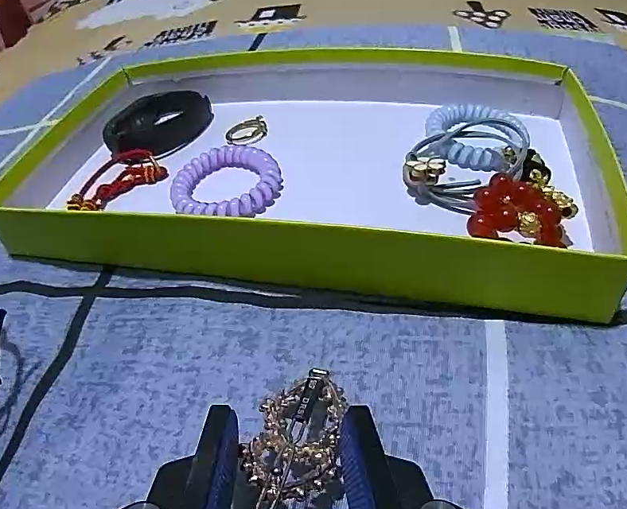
- Find the depth of the spot at (453,384). Give it in centimeters.
- 14.4 cm.
- Is the spot at (290,10) or the spot at (398,52) the nearer one?
- I'd say the spot at (398,52).
- Is the spot at (239,143) nearer the camera than the spot at (553,176) is? (yes/no)
- No.
- Would you say the spot at (2,159) lies more than 40 cm from where the camera is? (yes/no)
- No.
